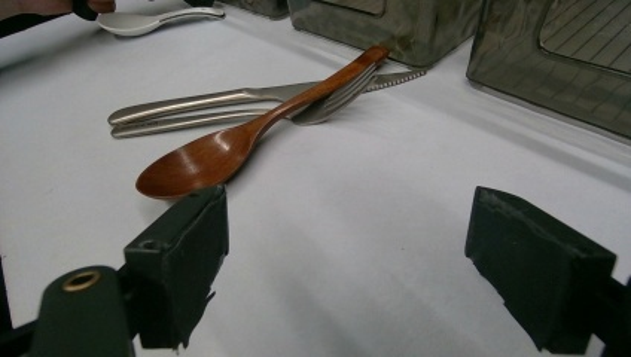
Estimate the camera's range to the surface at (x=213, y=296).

0.136 m.

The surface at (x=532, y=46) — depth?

0.163 m.

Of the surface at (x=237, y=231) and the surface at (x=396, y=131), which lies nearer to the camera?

The surface at (x=237, y=231).

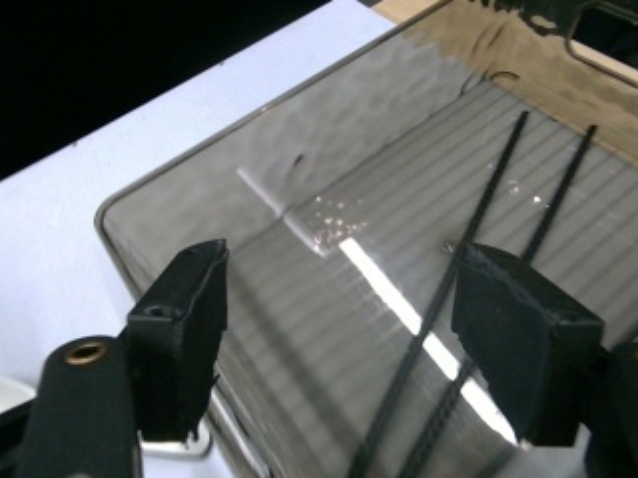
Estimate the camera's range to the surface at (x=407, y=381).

0.193 m.

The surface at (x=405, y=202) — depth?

0.243 m.

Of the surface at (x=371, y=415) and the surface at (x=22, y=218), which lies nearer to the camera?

The surface at (x=371, y=415).

